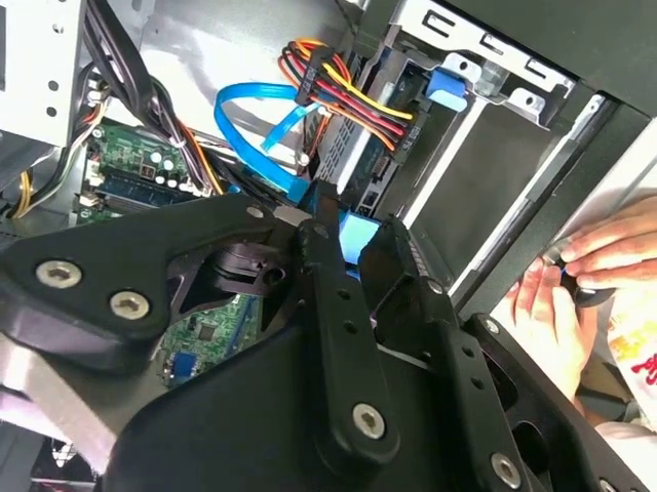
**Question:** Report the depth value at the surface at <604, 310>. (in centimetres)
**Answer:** approx. 60.3 cm

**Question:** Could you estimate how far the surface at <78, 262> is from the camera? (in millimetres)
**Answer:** approx. 68 mm

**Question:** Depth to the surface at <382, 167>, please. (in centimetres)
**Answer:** approx. 18.9 cm

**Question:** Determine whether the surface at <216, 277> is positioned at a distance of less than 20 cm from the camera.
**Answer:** yep

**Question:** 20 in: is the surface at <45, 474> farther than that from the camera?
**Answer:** nope

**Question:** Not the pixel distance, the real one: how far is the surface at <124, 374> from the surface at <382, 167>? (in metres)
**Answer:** approx. 0.148 m

